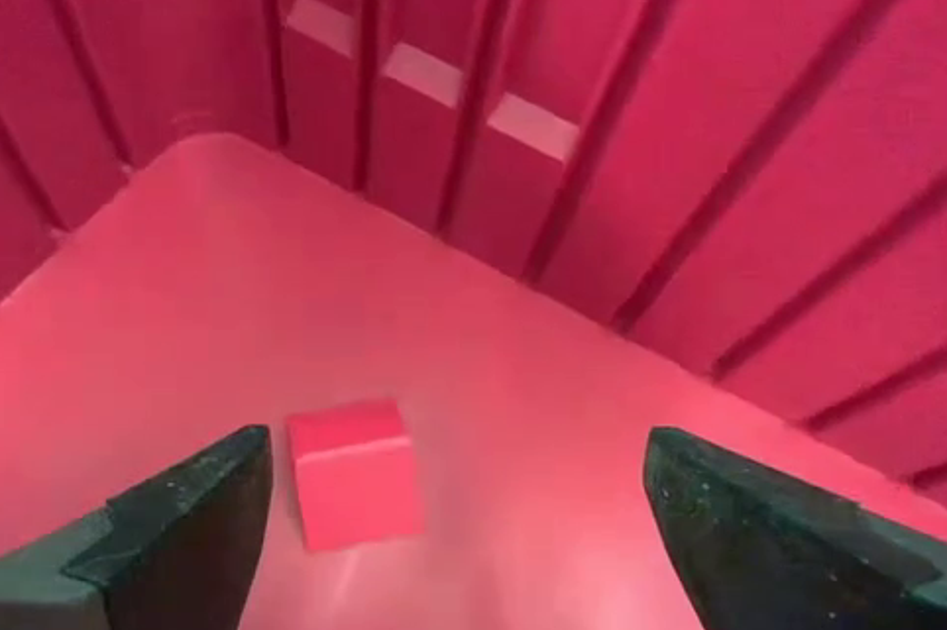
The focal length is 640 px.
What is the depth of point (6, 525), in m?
0.165
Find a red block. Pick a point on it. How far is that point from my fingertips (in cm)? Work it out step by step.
Where the fingertips would meet: pixel (461, 455), depth ≈ 11.0 cm
Red block: pixel (350, 438), depth ≈ 16.6 cm
Forward = object depth − fingertip depth = 16.6 − 11.0 = 5.6 cm
Right of the fingertips ≈ -2.4 cm
Down from the fingertips ≈ 0.6 cm
Total distance = √(forward² + right² + down²) = √(5.6² + (-2.4)² + 0.6²) = 6.1 cm
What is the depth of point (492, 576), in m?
0.171
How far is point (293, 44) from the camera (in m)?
0.181
